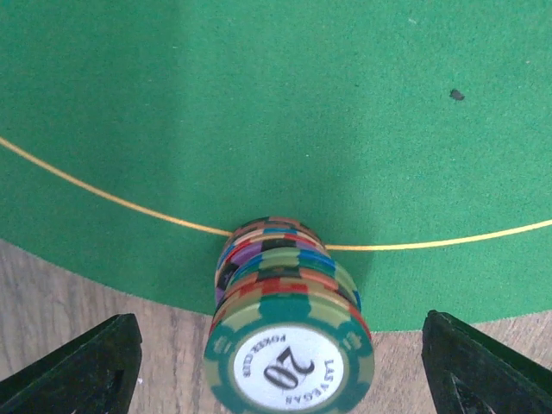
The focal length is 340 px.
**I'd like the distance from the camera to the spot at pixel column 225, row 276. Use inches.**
approximately 4.0 inches

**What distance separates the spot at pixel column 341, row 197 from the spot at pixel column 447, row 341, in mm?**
approximately 52 millimetres

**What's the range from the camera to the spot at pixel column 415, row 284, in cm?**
approximately 12.2 centimetres

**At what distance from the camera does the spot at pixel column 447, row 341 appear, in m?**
approximately 0.077 metres

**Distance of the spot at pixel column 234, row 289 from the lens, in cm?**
approximately 8.4 centimetres

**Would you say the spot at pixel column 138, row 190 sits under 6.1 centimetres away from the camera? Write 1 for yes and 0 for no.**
0

